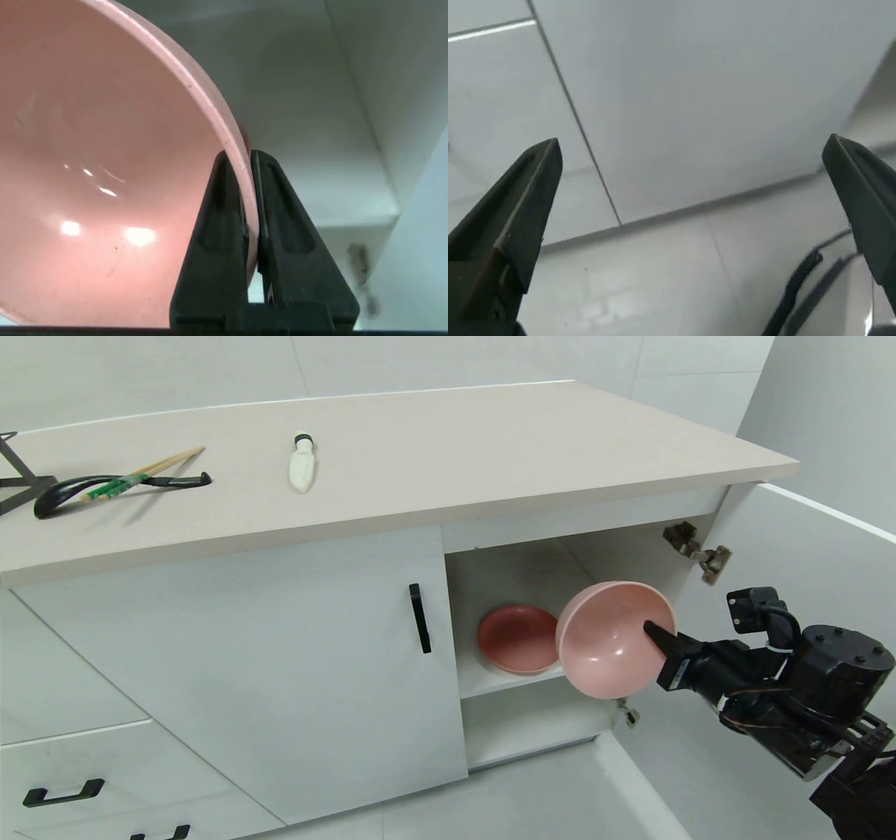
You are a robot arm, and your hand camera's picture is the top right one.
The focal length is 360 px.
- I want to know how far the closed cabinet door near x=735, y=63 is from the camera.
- About 15.6 in.
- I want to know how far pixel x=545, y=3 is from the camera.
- About 10.9 in.
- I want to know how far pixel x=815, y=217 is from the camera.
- About 30.4 in.
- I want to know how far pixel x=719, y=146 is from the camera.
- About 21.1 in.
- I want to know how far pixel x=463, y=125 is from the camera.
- About 13.8 in.
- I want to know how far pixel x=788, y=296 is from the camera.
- About 27.0 in.
